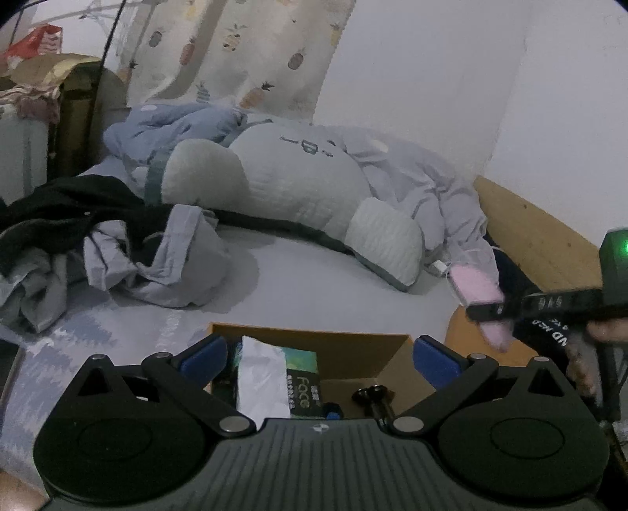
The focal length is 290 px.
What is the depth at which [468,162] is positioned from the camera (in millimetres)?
1462

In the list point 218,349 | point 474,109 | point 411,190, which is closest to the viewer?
point 218,349

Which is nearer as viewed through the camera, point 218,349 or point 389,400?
point 218,349

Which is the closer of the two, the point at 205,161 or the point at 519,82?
the point at 205,161

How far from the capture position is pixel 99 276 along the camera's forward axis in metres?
0.355

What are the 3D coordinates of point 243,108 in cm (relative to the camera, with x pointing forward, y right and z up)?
(119.0, -37.4, 74.7)

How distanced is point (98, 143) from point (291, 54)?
40.63 inches

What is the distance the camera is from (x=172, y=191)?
1.626ft

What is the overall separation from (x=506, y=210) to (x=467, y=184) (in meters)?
0.244

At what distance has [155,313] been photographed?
418 millimetres

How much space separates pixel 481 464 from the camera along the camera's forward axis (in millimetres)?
42

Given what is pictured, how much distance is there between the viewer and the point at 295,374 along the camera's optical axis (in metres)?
0.299

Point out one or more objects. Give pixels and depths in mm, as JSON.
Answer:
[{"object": "green tissue pack", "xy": [283, 377], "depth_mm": 290}, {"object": "open brown cardboard box", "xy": [353, 346], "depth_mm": 393}]

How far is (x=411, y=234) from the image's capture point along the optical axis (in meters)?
0.747

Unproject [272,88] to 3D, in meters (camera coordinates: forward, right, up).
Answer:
(1.159, -0.240, 0.835)

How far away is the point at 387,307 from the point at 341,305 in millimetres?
124

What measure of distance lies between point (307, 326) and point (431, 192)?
810mm

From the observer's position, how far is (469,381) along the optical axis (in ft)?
0.252
